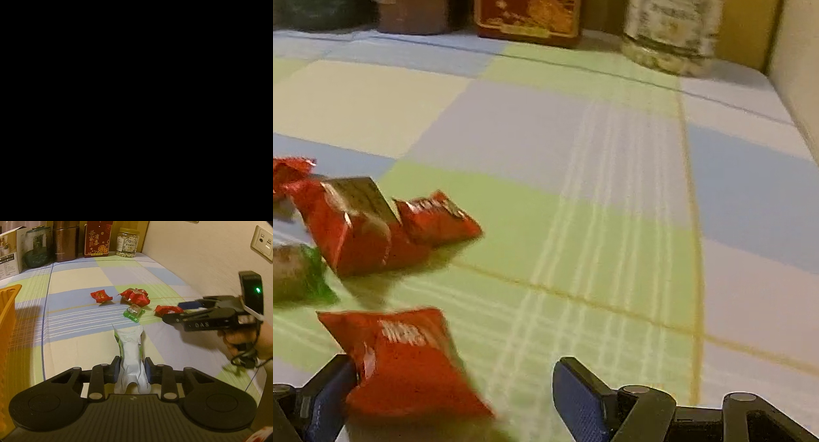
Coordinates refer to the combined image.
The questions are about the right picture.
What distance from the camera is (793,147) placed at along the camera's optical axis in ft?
1.224

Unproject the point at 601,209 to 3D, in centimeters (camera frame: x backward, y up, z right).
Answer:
(-26.1, 0.7, 3.0)

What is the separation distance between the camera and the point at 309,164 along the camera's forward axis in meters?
0.247

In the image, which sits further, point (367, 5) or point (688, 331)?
point (367, 5)

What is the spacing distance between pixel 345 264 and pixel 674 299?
14.1cm

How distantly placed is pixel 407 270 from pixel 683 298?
0.404ft

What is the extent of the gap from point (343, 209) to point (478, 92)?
0.698ft

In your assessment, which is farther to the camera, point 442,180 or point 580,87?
point 580,87

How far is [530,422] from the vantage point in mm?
154

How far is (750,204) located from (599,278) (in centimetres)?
13.2

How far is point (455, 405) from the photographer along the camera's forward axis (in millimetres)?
126

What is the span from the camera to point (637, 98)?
15.71 inches

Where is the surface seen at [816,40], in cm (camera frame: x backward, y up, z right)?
(-39.2, 17.0, 26.4)

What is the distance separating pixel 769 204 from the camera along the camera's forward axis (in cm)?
29.1

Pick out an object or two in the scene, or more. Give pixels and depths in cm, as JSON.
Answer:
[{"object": "red snack packet", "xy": [404, 366], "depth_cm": 12.0}, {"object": "nut jar", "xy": [675, 1], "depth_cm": 42.4}]

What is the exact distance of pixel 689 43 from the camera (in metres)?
0.445

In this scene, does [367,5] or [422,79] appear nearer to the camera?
[422,79]

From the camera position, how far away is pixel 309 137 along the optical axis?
0.293 metres
